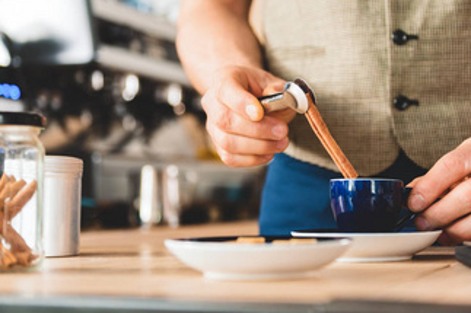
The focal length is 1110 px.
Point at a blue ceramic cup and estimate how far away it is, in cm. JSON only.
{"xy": [366, 204], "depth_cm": 105.3}
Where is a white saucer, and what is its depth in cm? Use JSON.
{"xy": [255, 256], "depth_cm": 85.6}
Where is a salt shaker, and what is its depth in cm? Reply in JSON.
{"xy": [61, 205], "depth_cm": 117.1}
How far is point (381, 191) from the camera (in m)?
1.05
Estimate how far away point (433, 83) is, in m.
1.33
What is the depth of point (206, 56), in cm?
141.6
